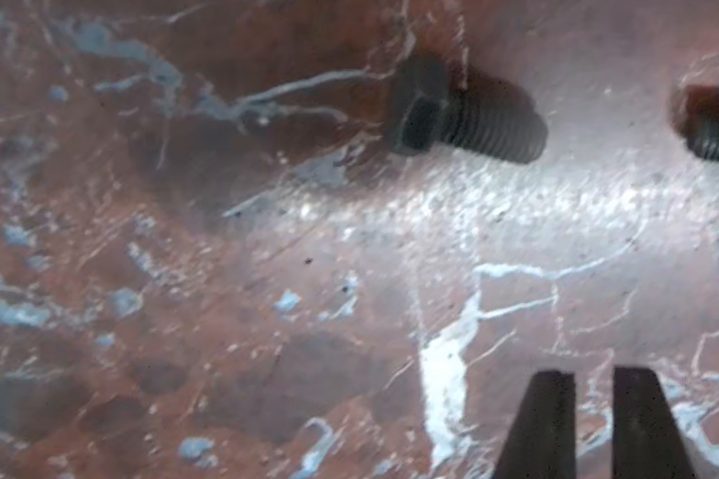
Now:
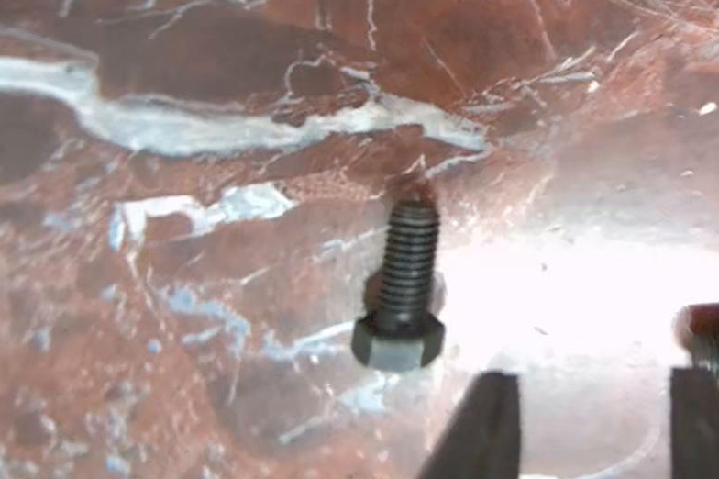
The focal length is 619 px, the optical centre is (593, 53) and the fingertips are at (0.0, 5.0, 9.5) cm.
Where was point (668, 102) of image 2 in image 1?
out of view
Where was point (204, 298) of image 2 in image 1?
[121, 37]
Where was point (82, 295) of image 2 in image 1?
out of view
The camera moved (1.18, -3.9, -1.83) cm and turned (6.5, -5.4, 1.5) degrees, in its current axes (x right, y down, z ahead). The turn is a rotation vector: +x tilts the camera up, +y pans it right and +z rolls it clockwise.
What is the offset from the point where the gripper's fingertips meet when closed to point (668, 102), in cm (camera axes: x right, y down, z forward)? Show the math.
Same point in image 1: out of view, so can't triangulate
Depth by eye ≈ 15.5 cm
Right of the camera = (x − centre x) × depth / focal length = (668 − 593) × 15.5 / 619 = 1.9 cm
Down from the camera = (y − centre y) × depth / focal length = (102 − 53) × 15.5 / 619 = 1.2 cm
From the fingertips = (right, down, depth) − fingertips = (1.9, 1.2, 15.5) − (0.0, 5.0, 9.5) = (1.9, -3.8, 6.0) cm
Between the fingers? no
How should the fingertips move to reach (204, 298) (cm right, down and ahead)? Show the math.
Same point in image 1: (121, 37)
Lens distortion: small, but non-square pixels can throw off triangulation
Depth by eye ≈ 13.9 cm
Right of the camera ≈ -8.8 cm
Down from the camera ≈ 5.2 cm
From the fingertips = (right, down, depth) − fingertips = (-8.8, 5.2, 13.9) − (0.0, 5.0, 9.5) = (-8.8, 0.2, 4.4) cm
Between the fingers? no
